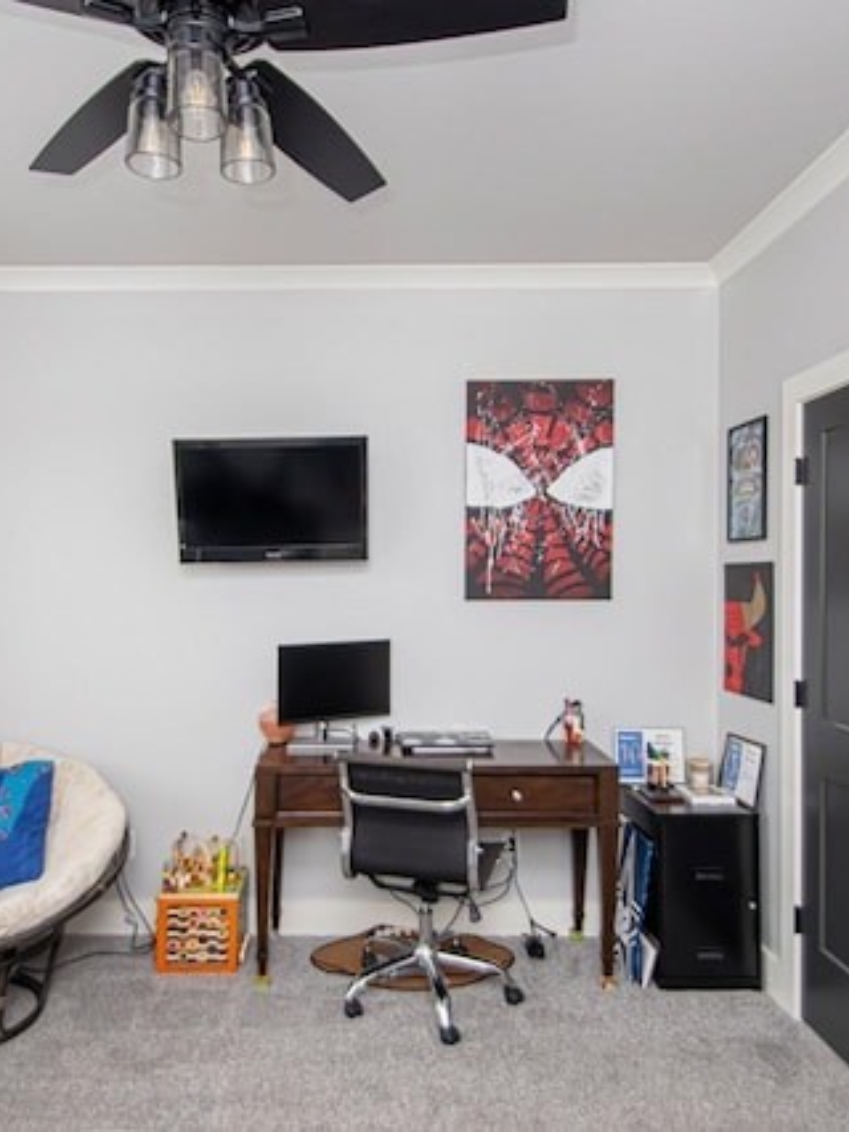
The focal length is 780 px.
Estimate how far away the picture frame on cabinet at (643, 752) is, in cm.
319.5
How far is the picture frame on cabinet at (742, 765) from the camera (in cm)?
292.0
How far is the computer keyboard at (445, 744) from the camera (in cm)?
306.1
